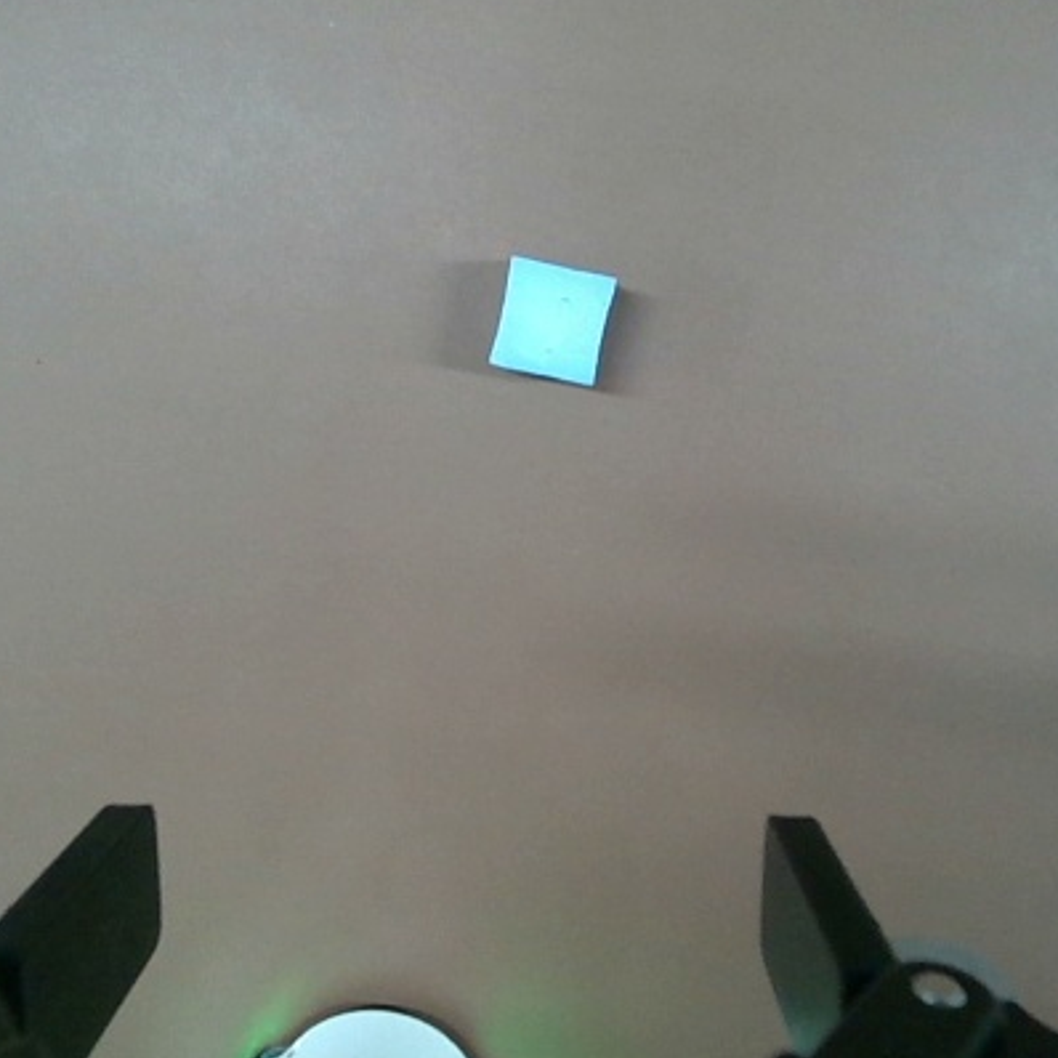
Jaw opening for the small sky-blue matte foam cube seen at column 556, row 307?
Roughly 57 mm
